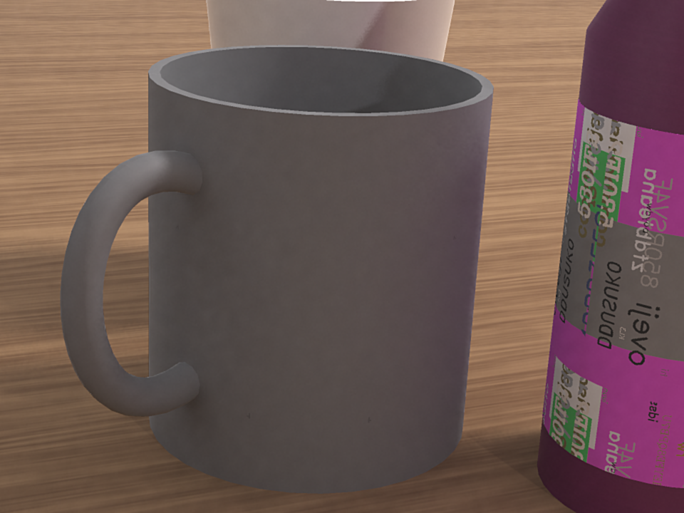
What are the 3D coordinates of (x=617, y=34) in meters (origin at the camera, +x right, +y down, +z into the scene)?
(0.063, -0.050, 0.287)

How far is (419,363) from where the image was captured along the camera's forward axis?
322 millimetres

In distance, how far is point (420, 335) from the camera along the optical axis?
319 millimetres

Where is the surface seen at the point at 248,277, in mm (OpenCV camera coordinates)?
(-23, 5, 306)

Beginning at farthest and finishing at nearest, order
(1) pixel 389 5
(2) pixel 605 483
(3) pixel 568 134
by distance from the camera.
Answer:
(3) pixel 568 134, (1) pixel 389 5, (2) pixel 605 483

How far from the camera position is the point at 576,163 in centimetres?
30.7

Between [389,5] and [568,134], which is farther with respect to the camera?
[568,134]

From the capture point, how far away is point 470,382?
392 millimetres

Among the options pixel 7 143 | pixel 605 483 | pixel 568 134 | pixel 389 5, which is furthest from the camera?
pixel 568 134

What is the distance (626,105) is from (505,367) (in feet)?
0.45

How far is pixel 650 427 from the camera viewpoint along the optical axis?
30.2 centimetres

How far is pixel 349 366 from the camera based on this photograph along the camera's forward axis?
1.025 feet

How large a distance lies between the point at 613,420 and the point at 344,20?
155mm

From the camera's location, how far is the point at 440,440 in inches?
13.33

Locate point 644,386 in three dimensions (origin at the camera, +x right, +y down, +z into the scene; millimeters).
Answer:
(72, 31, 299)

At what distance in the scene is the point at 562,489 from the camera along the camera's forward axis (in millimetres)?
324

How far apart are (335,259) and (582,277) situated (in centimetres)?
6.0

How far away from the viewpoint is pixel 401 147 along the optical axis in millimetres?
297

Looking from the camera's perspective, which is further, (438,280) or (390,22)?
(390,22)

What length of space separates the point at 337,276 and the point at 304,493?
0.196ft

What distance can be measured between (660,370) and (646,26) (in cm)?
8.0

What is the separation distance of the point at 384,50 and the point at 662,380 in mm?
152
